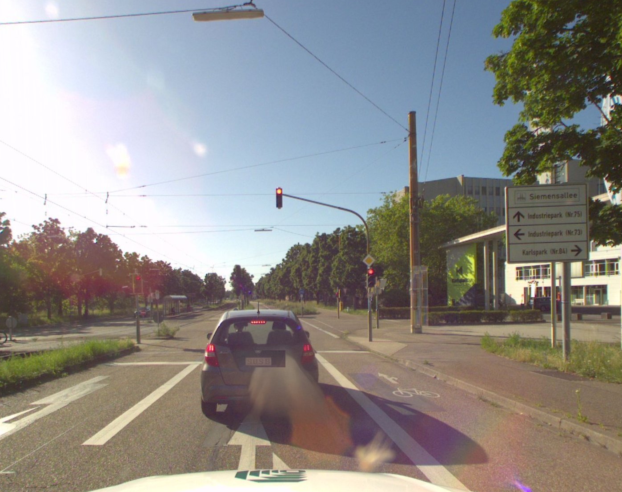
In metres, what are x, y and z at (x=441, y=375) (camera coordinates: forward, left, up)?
(9.39, -2.78, -2.79)

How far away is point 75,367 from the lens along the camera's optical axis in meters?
10.2

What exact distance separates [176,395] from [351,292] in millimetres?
48053

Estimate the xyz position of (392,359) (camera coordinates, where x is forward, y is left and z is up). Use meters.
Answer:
(12.59, -2.34, -3.31)

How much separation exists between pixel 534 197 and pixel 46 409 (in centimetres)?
1103

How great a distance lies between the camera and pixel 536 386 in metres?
7.71

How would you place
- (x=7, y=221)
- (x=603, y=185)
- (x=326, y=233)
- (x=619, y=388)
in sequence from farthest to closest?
(x=326, y=233) > (x=7, y=221) > (x=603, y=185) > (x=619, y=388)

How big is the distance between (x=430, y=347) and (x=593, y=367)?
622 centimetres

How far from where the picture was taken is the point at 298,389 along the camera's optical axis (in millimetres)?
5583

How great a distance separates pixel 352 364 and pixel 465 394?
419 cm

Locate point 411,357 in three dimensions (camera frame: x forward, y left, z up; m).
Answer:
(12.13, -2.77, -3.11)

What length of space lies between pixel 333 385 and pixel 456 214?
4926 cm

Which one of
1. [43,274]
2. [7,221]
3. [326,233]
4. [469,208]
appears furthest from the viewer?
[326,233]

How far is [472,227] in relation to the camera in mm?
58709

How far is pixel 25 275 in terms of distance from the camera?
45.5 meters

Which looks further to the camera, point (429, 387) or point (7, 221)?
point (7, 221)

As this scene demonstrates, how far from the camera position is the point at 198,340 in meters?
19.6

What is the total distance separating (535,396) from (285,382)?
4.07 metres

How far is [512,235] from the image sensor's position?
10.8 meters

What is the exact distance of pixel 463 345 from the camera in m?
15.6

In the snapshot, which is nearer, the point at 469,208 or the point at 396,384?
the point at 396,384

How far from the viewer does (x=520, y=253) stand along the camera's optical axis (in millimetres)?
10788

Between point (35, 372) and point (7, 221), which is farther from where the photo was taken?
point (7, 221)
